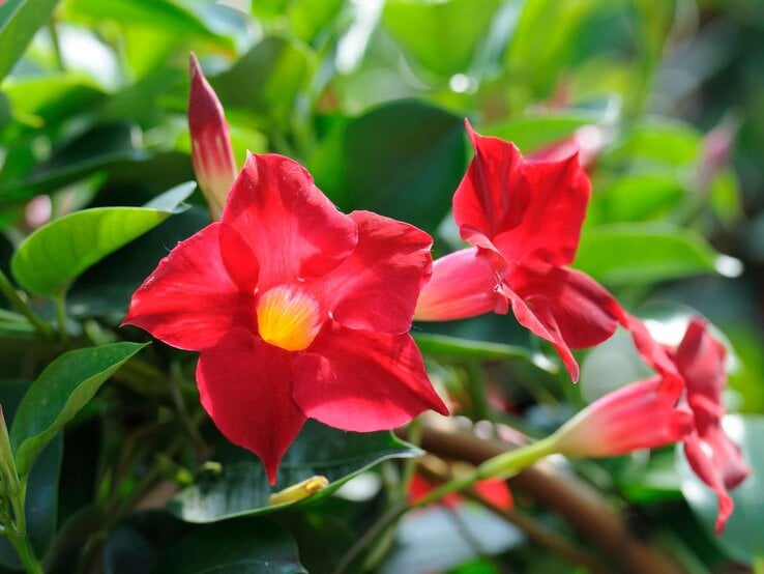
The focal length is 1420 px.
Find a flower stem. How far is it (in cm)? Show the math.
Pixel: (456, 484)
Edges: (333, 571), (553, 440)
Size in the image = sqrt((553 - 333)**2 + (571 - 440)**2) = 256 px
Real size ~ 6.7 cm
Distance = focal length * real size / size in the image = 1420 * 6.7 / 256 = 37.2 cm
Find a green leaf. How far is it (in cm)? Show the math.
Pixel: (295, 468)
Edges: (169, 508), (417, 450)
Size in the image = sqrt((417 - 169)**2 + (508 - 450)**2) = 255 px
Real size ~ 6.0 cm
Distance = focal length * real size / size in the image = 1420 * 6.0 / 255 = 33.4 cm
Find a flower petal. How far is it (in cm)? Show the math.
Pixel: (251, 395)
Edges: (224, 337), (275, 478)
Size in the image = sqrt((275 - 224)**2 + (478 - 337)**2) = 150 px
Real size ~ 3.1 cm
Distance = focal length * real size / size in the image = 1420 * 3.1 / 150 = 29.3 cm
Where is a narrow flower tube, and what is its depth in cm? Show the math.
Pixel: (209, 141)
Edges: (193, 54), (219, 218)
Size in the image = sqrt((219 - 193)**2 + (218 - 54)**2) = 166 px
Real size ~ 3.8 cm
Distance = focal length * real size / size in the image = 1420 * 3.8 / 166 = 32.5 cm
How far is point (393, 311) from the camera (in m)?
0.299
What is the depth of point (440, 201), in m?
0.373
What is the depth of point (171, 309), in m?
0.293
